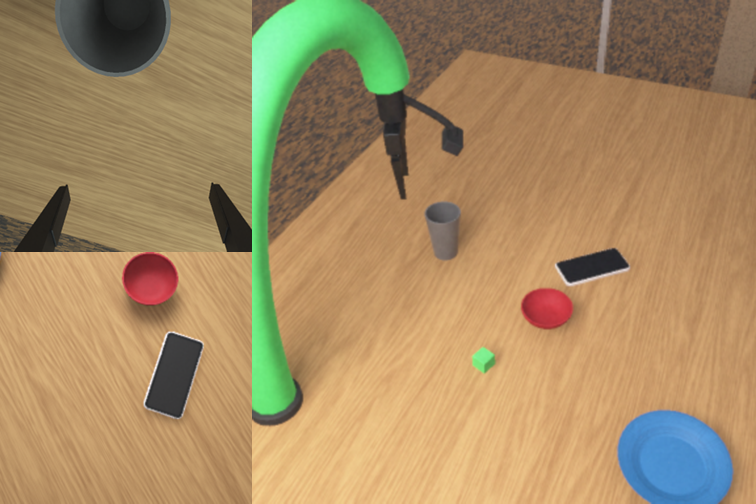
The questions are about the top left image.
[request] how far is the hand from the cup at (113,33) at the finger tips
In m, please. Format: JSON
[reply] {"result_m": 0.172}
